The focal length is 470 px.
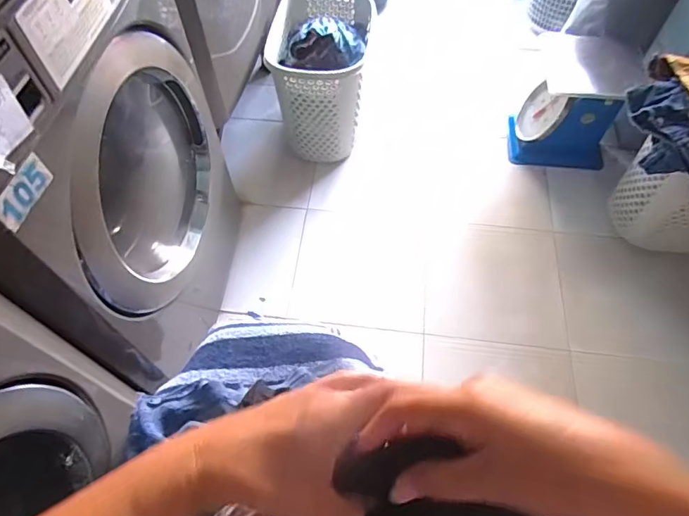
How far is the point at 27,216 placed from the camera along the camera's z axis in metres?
0.577

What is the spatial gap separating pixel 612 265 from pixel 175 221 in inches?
49.29

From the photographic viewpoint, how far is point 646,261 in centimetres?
141.4

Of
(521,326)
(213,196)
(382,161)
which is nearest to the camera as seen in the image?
(213,196)

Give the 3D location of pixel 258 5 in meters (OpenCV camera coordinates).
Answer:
(-0.256, -0.753, 1.395)

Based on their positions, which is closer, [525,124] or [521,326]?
[521,326]

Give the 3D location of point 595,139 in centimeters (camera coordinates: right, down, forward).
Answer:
(78.1, -37.1, 150.0)

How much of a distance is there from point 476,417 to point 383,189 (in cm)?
140.4

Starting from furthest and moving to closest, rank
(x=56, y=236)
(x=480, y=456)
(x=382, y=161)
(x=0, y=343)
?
(x=382, y=161), (x=56, y=236), (x=0, y=343), (x=480, y=456)

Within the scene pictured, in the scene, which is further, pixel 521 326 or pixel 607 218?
pixel 607 218

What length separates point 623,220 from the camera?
141.3cm

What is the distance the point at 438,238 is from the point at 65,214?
3.556ft

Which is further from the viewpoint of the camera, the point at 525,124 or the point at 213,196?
the point at 525,124

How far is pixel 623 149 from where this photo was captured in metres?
1.644

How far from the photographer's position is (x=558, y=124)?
1509mm

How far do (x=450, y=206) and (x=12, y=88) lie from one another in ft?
4.160

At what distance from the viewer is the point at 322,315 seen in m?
1.380

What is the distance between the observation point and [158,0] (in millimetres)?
1239

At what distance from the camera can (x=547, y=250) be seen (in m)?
1.433

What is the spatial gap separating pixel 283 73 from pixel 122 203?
1.951 ft

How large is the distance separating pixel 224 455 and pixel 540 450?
0.160 meters

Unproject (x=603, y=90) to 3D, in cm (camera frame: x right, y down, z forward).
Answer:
(80.8, -52.4, 150.5)

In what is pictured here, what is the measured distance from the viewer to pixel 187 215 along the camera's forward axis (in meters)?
1.077
